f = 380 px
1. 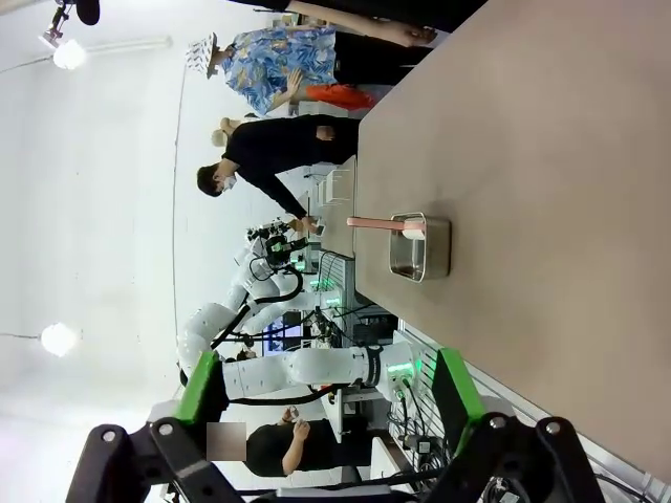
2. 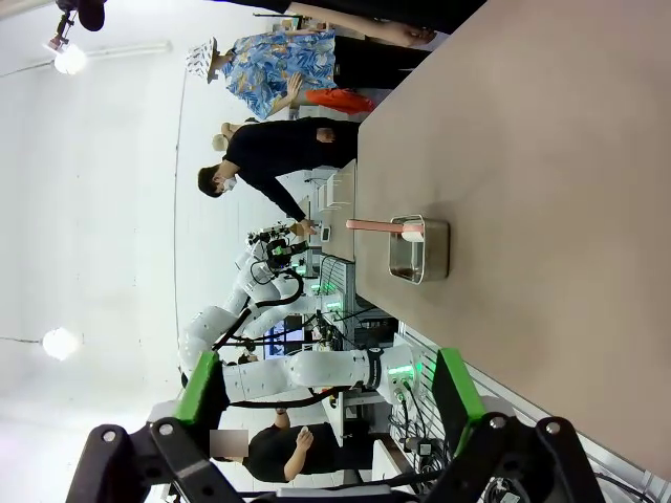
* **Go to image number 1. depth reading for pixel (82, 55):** 2.99 m
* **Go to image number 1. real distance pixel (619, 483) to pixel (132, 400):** 5.27 m
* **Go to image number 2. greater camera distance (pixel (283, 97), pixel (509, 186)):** pixel (283, 97)
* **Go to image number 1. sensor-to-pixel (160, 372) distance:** 4.41 m
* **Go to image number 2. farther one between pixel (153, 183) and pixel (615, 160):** pixel (153, 183)
